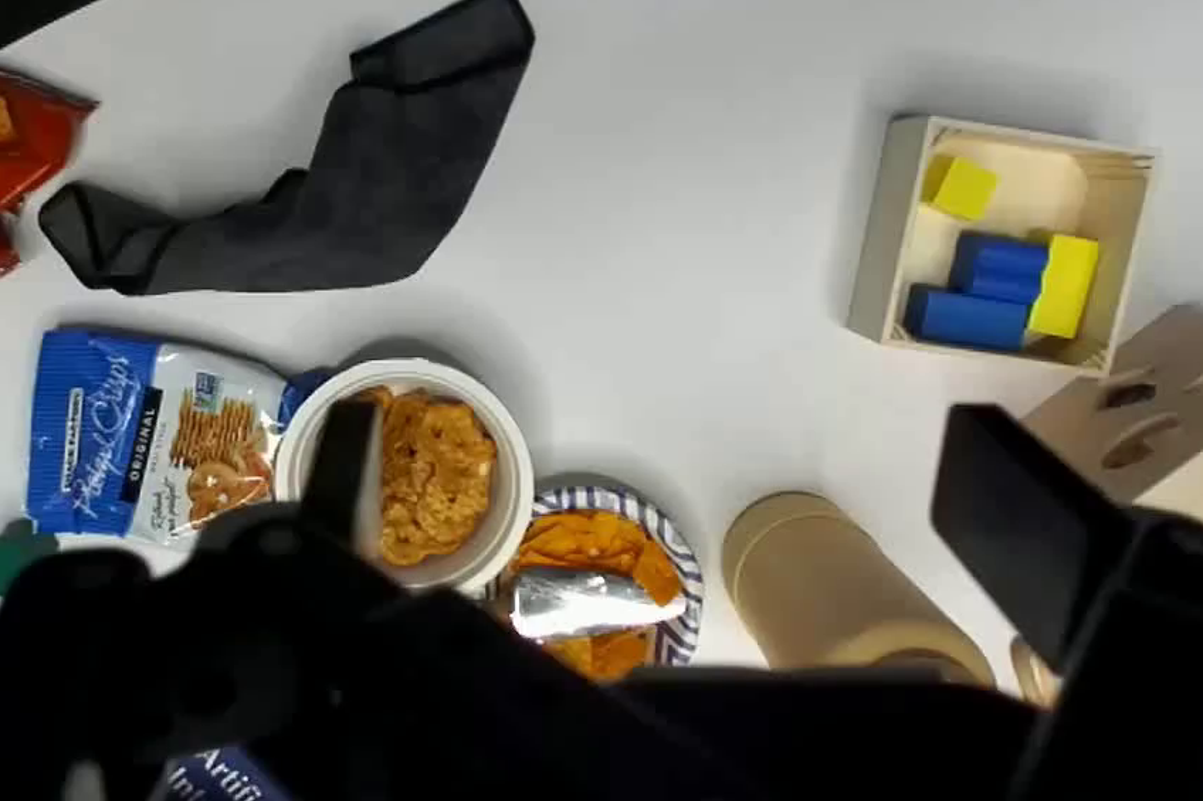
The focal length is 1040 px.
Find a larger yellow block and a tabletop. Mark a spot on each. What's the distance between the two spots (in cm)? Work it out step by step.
Larger yellow block: at (1064, 287), depth ≈ 62.1 cm
Tabletop: at (678, 90), depth ≈ 64.6 cm
Difference across the image ≈ 25.6 cm
Depth difference = 64.6 - 62.1 = 2.5 cm
Distance = sqrt(difference across the image^2 + depth difference^2) = sqrt(25.6^2 + 2.5^2) = 25.7 cm
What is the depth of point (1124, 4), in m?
0.63
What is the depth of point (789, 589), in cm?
59.4
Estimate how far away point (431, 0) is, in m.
0.65
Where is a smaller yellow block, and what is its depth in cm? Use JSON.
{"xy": [962, 189], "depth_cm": 61.9}
